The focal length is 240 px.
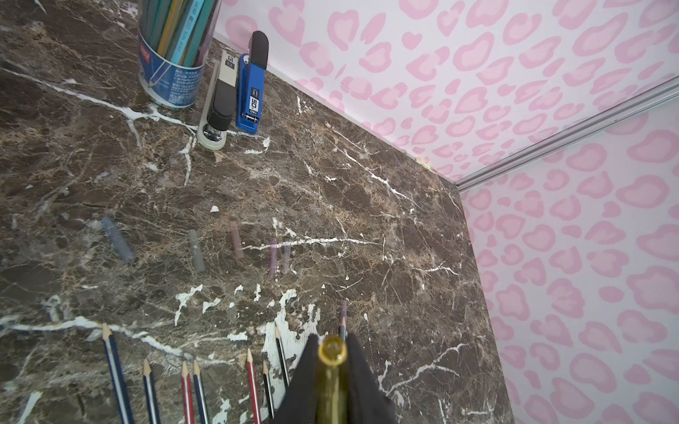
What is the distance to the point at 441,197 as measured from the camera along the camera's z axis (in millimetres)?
723

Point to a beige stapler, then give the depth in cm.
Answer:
[218,106], 29.8 cm

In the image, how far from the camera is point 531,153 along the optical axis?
2.293 feet

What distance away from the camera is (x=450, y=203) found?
749mm

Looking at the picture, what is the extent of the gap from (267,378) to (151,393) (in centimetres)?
11.3

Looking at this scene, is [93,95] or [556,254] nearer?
[93,95]

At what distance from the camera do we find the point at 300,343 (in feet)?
1.053

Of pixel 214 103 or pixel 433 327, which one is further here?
pixel 433 327

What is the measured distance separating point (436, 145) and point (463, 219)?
25.0 centimetres

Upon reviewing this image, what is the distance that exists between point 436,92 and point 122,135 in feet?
1.918

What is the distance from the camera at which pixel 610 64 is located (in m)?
0.498

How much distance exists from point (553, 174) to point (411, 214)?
45.0cm

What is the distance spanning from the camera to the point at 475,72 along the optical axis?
0.511 metres

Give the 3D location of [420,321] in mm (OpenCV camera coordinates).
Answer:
(181, 210, 482)

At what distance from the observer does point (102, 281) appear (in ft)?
0.747

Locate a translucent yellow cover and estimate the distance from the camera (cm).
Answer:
(332,352), 7.6 cm

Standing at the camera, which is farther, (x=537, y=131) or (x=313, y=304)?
(x=537, y=131)

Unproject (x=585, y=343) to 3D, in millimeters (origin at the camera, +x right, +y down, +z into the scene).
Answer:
(598, 291, 558)

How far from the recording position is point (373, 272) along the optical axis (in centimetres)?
44.8
